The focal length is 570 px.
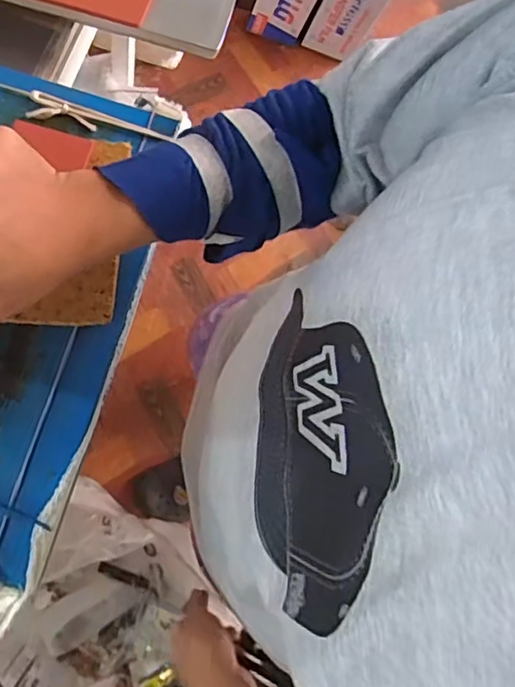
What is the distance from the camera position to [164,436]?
1422 millimetres

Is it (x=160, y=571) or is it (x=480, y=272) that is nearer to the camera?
(x=480, y=272)

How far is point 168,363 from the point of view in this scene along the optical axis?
4.743 ft

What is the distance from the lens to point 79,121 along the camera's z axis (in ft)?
1.60

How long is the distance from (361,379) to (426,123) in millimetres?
130

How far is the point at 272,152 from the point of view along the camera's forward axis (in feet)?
1.15

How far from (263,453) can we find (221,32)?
1.631 ft

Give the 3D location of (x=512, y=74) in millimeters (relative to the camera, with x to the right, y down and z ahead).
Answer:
(101, -111, 235)

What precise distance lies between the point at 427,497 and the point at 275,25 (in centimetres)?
172.0

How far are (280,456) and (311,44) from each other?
1651 millimetres

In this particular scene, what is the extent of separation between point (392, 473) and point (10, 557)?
306mm

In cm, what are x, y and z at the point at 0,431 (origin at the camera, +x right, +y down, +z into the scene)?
(-20.1, 6.5, 44.4)

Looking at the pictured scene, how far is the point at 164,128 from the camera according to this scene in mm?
513

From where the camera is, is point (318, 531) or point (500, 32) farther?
point (318, 531)

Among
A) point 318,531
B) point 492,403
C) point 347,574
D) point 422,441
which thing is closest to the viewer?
point 492,403

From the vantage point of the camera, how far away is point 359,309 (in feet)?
0.90

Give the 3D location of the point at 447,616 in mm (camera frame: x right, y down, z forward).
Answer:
(55, 80, 226)

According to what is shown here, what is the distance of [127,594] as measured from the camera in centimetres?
100.4

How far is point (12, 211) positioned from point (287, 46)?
168.6 cm

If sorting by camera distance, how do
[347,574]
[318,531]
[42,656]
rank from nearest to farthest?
[347,574] → [318,531] → [42,656]

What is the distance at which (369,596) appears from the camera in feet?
0.84

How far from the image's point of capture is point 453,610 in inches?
8.84
